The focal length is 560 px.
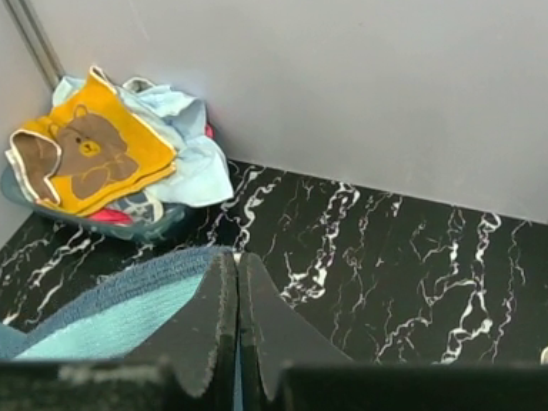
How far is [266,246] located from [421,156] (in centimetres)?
26.0

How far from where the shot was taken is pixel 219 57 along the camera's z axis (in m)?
0.808

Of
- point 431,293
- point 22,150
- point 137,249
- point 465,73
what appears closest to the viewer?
point 465,73

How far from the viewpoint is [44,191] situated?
0.913 meters

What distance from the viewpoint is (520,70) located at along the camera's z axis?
2.106ft

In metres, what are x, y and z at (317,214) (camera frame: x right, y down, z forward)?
(0.066, 0.014, 0.870)

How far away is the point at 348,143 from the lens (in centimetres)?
83.8

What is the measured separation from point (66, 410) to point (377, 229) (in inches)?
32.23

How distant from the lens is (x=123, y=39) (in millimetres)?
858

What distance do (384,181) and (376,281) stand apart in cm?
17.2

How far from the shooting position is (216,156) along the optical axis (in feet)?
2.745

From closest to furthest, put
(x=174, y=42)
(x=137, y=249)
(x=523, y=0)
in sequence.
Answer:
1. (x=523, y=0)
2. (x=174, y=42)
3. (x=137, y=249)

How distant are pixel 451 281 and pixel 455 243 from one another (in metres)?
0.065

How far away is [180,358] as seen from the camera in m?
0.080

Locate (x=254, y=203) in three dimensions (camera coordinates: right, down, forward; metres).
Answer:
(-0.032, -0.004, 0.902)

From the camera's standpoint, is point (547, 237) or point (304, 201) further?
point (304, 201)

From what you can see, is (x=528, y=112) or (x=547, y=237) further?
(x=547, y=237)

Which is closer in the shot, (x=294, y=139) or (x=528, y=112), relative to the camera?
(x=528, y=112)

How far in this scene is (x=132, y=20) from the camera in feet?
2.692

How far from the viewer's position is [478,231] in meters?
0.805

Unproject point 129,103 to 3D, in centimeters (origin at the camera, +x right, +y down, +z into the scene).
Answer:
(-23.9, -16.8, 90.7)

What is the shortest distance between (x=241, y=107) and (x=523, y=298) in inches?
18.81

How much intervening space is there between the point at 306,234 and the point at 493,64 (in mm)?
350
